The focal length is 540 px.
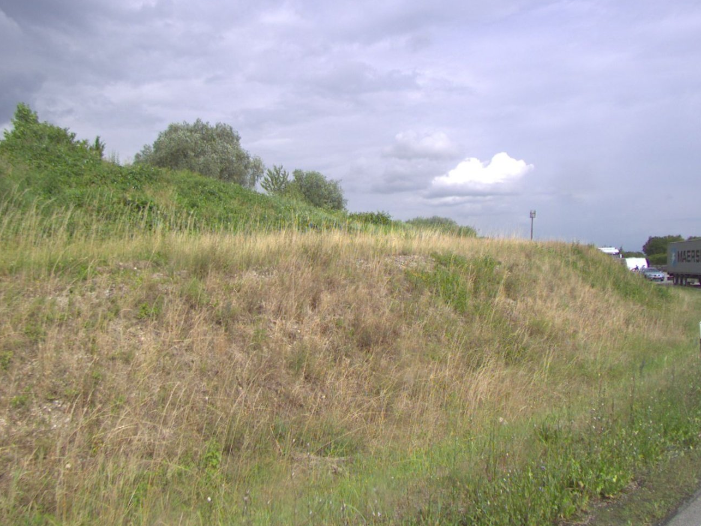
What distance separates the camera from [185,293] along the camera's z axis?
7034 millimetres

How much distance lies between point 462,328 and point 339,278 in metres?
2.50

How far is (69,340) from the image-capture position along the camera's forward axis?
548 cm

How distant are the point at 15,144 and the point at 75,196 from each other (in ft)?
25.1

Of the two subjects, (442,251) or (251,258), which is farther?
(442,251)

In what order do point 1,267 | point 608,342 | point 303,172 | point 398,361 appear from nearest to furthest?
point 1,267 → point 398,361 → point 608,342 → point 303,172

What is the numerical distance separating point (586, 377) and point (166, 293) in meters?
7.23

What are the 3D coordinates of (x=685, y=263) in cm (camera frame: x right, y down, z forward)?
(3037, 12, 5273)

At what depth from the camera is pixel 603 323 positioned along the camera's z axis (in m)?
14.8

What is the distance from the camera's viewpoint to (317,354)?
727 cm

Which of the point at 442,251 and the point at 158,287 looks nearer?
the point at 158,287

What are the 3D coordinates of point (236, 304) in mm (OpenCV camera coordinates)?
(-1592, 554, 7416)

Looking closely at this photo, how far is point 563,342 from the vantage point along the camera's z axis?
11989 mm

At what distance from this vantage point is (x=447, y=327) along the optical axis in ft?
32.4

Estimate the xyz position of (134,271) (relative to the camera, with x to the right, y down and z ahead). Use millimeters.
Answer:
(-3111, 115, 7528)

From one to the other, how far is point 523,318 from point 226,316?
7342 mm

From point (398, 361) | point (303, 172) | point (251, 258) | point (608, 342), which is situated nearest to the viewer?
point (398, 361)

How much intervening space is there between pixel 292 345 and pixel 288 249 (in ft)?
10.5

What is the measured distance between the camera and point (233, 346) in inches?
262

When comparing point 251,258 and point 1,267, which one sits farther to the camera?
point 251,258

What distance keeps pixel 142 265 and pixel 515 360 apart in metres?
6.46

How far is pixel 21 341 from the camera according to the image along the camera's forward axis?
5.20 meters

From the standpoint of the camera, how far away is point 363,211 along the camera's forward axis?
4543cm
